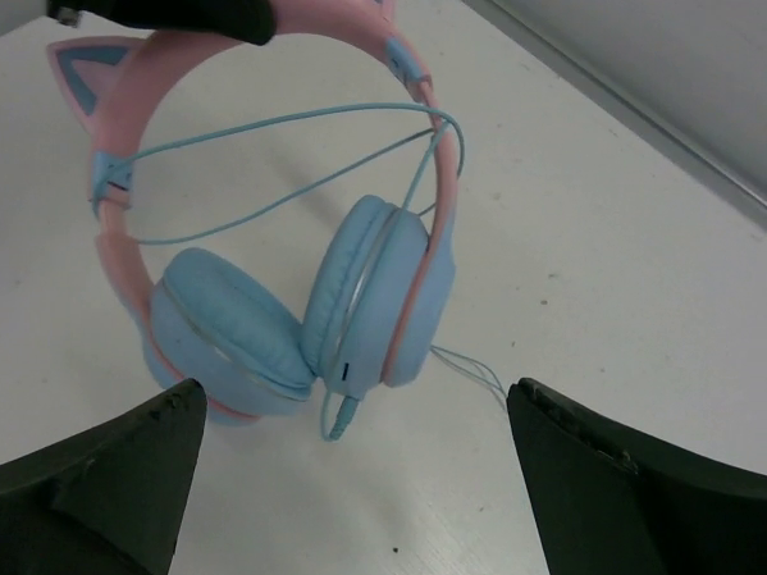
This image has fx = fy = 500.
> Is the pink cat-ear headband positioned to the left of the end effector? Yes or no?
yes
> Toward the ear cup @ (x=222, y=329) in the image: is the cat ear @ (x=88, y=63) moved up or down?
down
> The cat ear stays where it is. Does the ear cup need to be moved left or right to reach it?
left
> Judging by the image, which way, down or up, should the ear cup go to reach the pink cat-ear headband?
up
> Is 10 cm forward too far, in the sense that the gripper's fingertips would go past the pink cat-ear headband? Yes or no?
no
